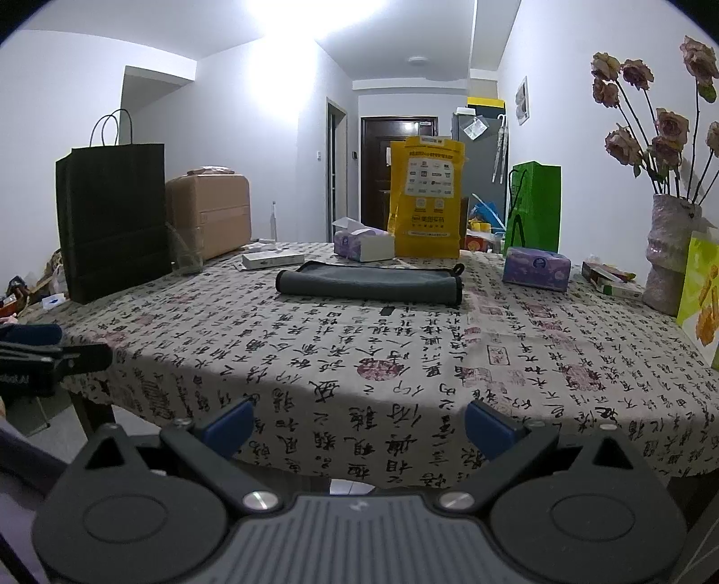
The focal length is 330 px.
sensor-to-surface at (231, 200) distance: 86cm
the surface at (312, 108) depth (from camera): 299cm
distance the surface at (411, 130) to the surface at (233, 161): 278cm
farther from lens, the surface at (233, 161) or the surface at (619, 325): The surface at (233, 161)
